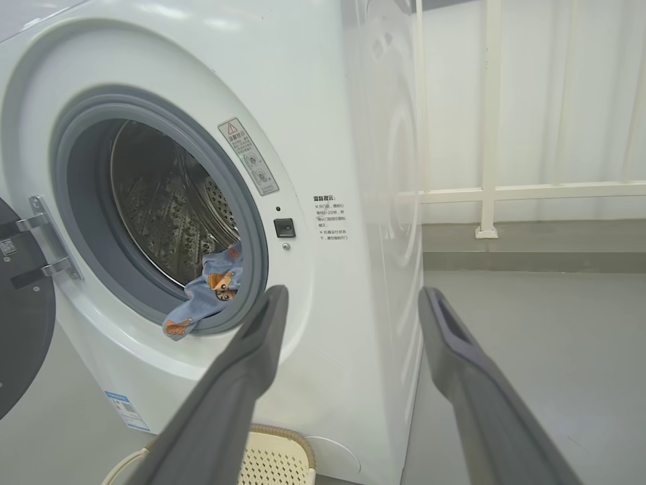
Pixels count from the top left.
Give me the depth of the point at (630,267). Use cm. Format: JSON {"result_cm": 91.3}
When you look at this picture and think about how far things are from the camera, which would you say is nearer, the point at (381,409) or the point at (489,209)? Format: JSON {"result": "point at (381,409)"}
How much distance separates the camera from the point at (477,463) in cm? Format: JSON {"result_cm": 5.9}
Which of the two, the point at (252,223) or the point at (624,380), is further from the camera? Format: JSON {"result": "point at (624,380)"}
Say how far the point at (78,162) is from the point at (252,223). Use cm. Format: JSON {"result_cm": 28.6}
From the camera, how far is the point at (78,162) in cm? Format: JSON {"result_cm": 47.7}
